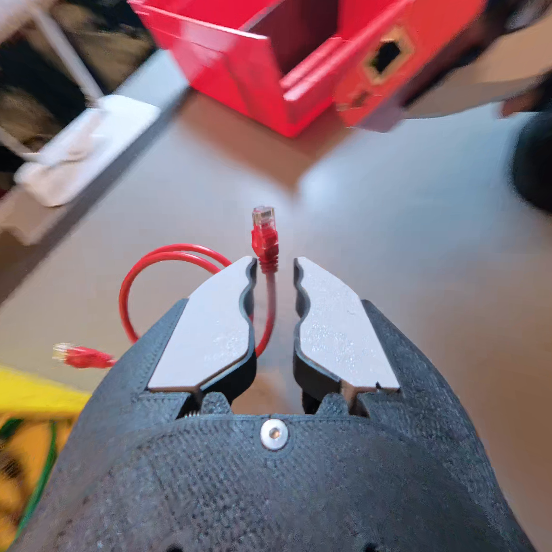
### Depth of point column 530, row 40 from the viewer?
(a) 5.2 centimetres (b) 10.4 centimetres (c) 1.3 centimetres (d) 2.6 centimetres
b

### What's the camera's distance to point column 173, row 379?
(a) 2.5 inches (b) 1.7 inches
a

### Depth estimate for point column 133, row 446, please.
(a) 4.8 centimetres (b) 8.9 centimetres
a

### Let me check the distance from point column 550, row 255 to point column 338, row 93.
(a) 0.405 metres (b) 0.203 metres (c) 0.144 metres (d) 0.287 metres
b

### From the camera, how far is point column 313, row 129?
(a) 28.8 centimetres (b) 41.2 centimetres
a

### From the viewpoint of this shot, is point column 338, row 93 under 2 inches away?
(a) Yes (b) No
b

